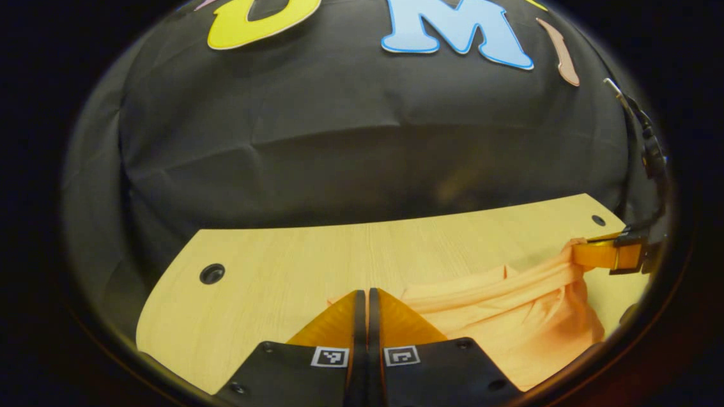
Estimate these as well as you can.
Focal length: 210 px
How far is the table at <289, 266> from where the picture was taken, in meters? around 0.284 m
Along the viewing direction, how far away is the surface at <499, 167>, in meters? around 0.346 m
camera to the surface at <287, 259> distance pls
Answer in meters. around 0.297 m
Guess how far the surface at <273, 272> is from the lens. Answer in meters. around 0.271 m
